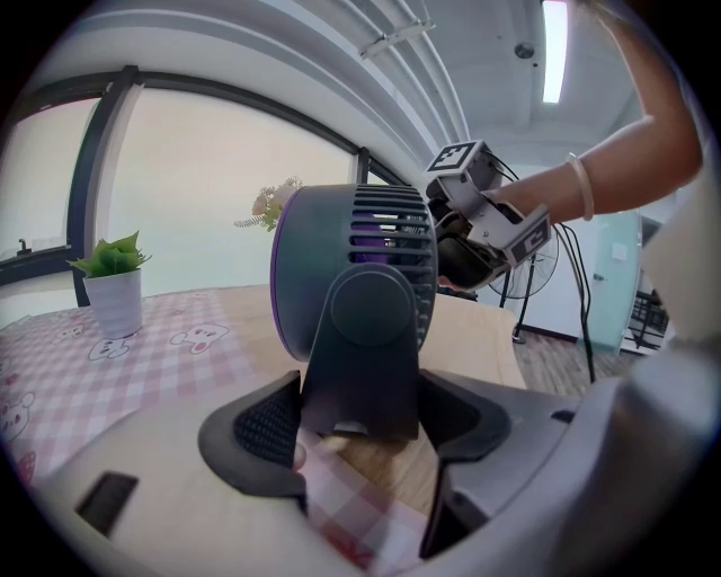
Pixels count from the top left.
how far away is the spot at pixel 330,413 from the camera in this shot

I'd estimate 9.5 cm.

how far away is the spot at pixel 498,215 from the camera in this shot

I'd estimate 12.3 cm.

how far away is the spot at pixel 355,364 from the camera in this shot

I'd estimate 9.1 cm.

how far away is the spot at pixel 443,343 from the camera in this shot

I'd estimate 25.4 cm.

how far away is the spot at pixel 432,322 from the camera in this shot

I'd estimate 34.0 cm.

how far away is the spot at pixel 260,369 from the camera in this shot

I'd estimate 15.8 cm.

